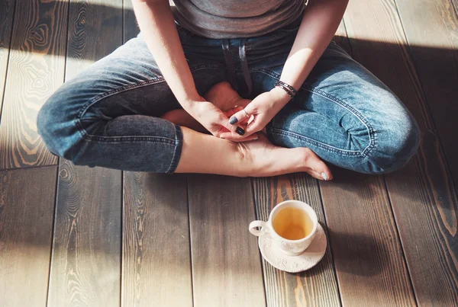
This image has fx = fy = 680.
In the real world, how wide is the white saucer at (294, 260) in m? -> 0.12 metres.
Would a 0.05 metres slot accommodate the white cup at (282, 241) widthwise? Return a boolean. -> False
For this image, determine the depth of the blue jeans at (251, 68). Measure in m. -> 1.31 metres.
How far away does the white cup at (282, 241) sit from the point where this was shot in m? -> 1.20 metres.
From this vantage point, how far off is the white saucer at (294, 260) in m? -> 1.26 metres.
